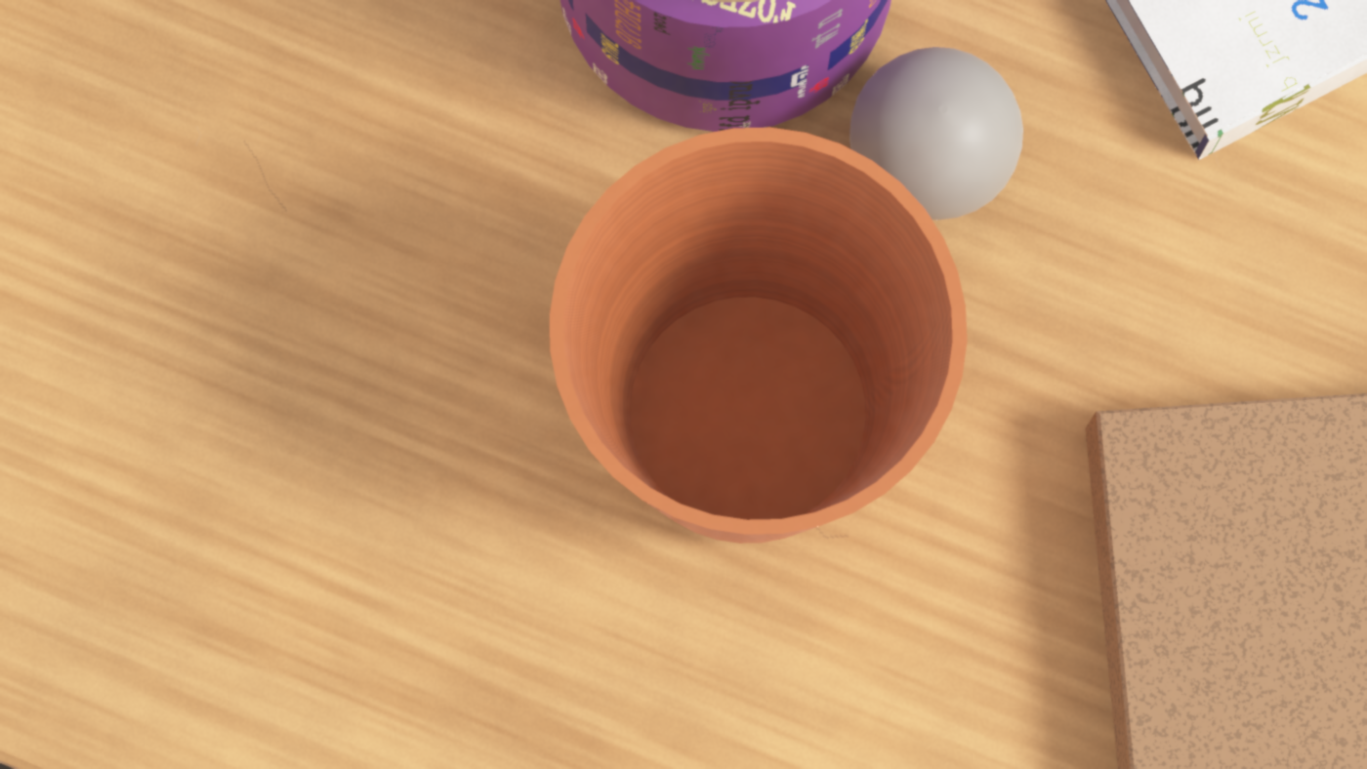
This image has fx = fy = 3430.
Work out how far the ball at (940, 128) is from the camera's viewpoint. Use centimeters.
76.9 centimetres
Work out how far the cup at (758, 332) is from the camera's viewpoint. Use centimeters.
79.6 centimetres
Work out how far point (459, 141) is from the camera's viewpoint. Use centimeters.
80.9 centimetres
